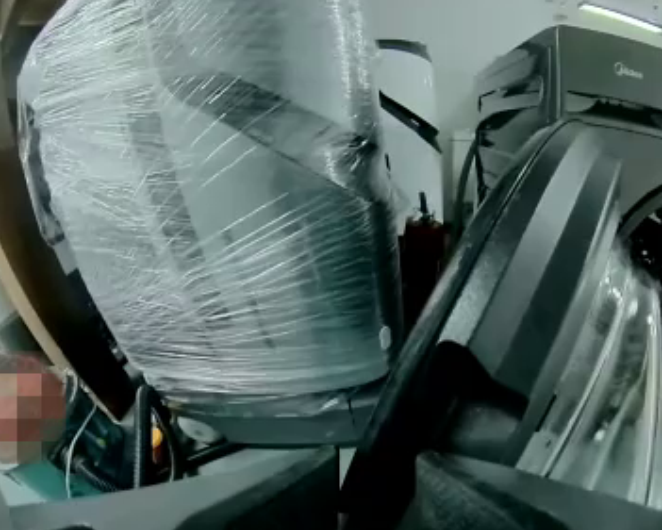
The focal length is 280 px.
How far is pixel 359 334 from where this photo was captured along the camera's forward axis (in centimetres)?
51.3

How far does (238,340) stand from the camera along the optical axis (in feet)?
1.663

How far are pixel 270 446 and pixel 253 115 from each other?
741 mm

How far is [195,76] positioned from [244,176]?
15.7 centimetres

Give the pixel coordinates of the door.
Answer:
[561, 263]

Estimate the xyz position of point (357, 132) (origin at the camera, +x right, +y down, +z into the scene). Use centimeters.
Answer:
(3.7, -20.7, 43.5)

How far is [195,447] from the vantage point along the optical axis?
0.703 metres

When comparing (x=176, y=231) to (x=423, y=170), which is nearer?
(x=176, y=231)

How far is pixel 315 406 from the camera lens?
0.569 m

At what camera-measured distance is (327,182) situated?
0.418 metres

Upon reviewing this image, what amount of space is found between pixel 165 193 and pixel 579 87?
0.596 metres

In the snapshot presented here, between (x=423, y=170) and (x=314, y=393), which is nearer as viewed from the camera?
(x=314, y=393)

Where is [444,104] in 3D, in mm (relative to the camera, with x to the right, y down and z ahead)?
(607, -936, 1475)

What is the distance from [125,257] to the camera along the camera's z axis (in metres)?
0.468

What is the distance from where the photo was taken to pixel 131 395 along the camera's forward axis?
92.3 centimetres

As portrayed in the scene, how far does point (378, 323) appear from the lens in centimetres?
51.8

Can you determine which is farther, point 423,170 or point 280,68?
point 423,170

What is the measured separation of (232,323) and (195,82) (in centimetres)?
37.6
